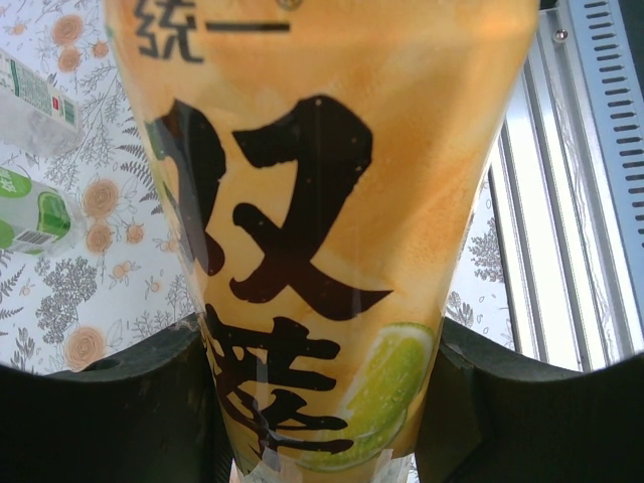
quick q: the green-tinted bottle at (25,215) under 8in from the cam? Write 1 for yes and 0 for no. 0
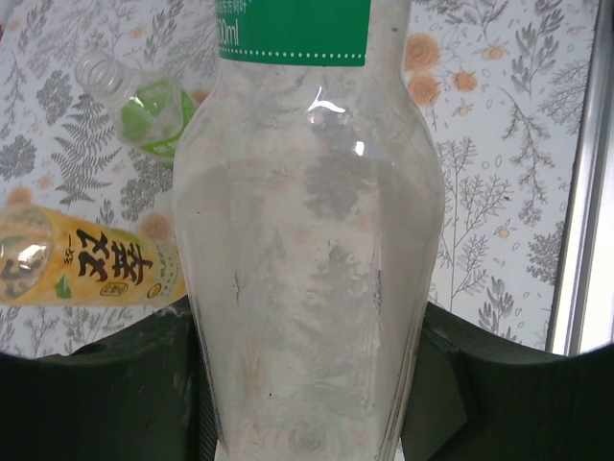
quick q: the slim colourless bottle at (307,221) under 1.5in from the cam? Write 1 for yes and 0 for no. 0
